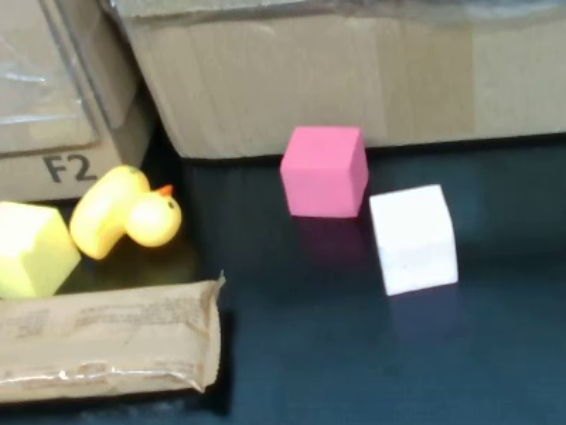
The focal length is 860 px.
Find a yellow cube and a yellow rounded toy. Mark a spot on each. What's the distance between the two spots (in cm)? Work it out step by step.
Yellow cube: pixel (21, 254), depth ≈ 42.6 cm
Yellow rounded toy: pixel (119, 207), depth ≈ 46.0 cm
Offset in the image plane ≈ 4.3 cm
Depth offset = 46.0 - 42.6 = 3.4 cm
Straight-line distance = √(offset in the image plane² + depth offset²) = √(4.3² + 3.4²) = 5.5 cm
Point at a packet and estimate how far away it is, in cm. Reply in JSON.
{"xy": [150, 339], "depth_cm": 39.5}
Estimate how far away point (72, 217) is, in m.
0.458
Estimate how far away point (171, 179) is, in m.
0.513
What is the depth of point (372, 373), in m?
0.390
